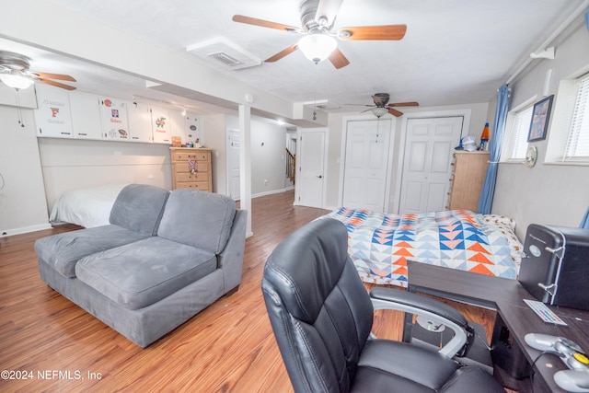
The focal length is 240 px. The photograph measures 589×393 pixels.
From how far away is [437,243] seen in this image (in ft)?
7.42

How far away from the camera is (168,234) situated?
224cm

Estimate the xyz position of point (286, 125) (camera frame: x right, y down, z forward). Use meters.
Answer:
(-0.25, -2.25, 7.57)

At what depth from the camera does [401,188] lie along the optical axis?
5.04 meters

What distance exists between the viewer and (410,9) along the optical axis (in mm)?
1675

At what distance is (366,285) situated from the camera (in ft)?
8.22

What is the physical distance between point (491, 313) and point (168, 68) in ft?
12.6

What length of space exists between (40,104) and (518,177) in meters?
6.48

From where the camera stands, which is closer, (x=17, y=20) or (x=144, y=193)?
(x=17, y=20)

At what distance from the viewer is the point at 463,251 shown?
212 cm

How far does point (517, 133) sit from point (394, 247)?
2.13m

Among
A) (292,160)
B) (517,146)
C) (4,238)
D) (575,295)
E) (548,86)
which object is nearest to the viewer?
(575,295)

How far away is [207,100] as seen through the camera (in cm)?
325

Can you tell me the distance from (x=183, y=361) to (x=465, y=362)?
1685 mm

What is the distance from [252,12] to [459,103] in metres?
4.16

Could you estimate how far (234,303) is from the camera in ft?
7.09

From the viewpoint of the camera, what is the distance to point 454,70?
2750mm

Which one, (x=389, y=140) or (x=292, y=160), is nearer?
(x=389, y=140)

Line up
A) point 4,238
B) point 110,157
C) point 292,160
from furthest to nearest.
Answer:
point 292,160 → point 110,157 → point 4,238

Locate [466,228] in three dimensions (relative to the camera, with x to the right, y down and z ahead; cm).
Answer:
(165, 31, 229)

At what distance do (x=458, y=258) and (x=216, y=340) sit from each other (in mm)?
2124

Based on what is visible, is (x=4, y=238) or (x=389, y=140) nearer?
(x=4, y=238)

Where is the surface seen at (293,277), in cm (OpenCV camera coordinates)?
(0, 23, 67)
